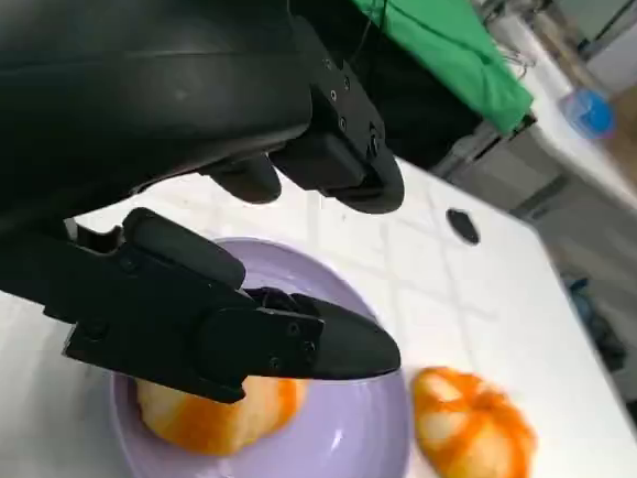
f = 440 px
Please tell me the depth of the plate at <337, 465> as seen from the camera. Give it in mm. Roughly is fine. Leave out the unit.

267

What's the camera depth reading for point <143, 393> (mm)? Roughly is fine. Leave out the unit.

216

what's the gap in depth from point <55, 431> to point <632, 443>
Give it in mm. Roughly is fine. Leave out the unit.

267

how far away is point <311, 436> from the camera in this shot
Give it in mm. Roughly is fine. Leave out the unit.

272

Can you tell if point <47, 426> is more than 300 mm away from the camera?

no

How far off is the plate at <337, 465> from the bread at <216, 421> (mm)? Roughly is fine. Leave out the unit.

98

